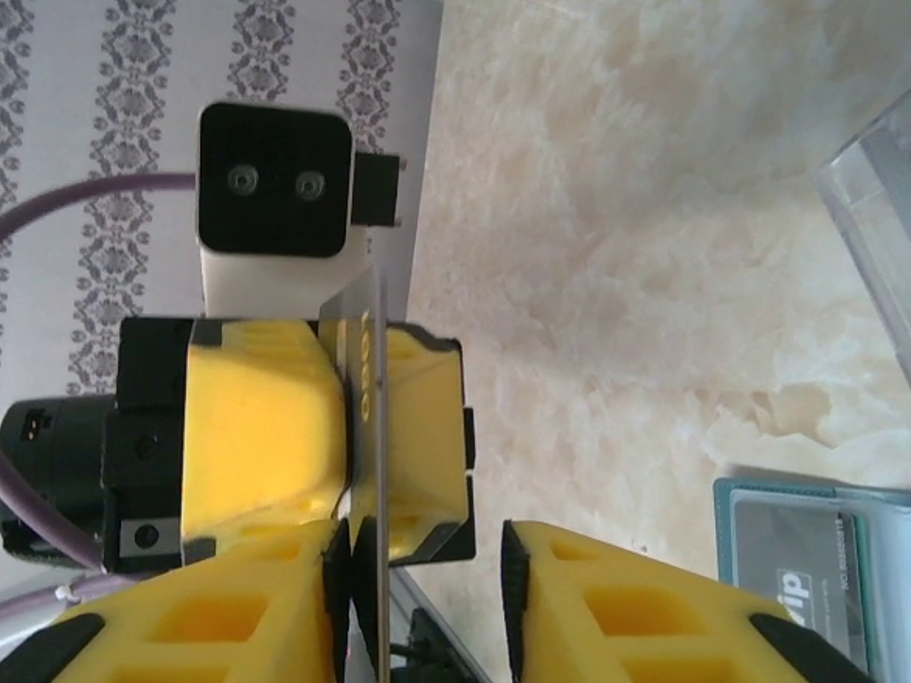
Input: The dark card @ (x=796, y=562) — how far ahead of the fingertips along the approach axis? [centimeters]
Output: 12.4 cm.
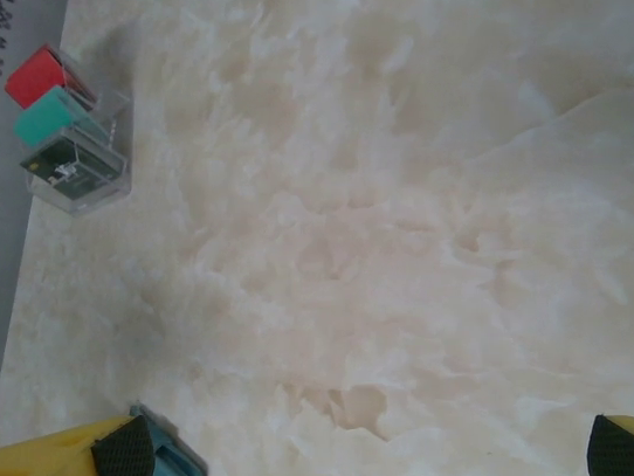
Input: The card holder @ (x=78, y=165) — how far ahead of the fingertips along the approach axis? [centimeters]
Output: 33.3 cm.
